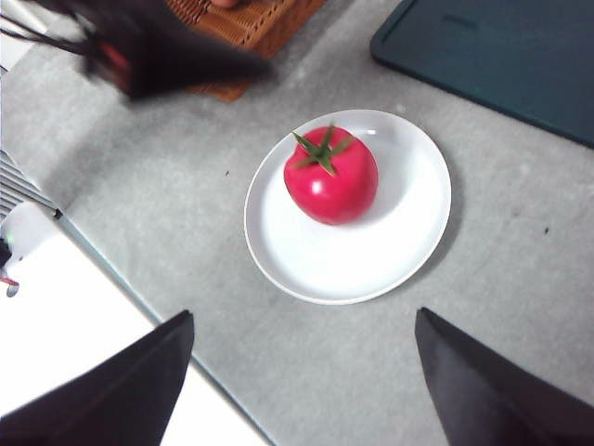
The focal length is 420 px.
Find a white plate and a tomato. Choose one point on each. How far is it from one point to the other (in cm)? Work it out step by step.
White plate: pixel (351, 262), depth ~ 35.9 cm
Tomato: pixel (330, 171), depth ~ 32.7 cm
Difference across the image ~ 7.7 cm
Depth difference = 35.9 - 32.7 = 3.2 cm
Straight-line distance = sqrt(difference across the image**2 + depth difference**2) = sqrt(7.7**2 + 3.2**2) = 8.3 cm
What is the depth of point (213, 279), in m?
0.401
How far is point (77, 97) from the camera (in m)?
0.589
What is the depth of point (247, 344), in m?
0.364
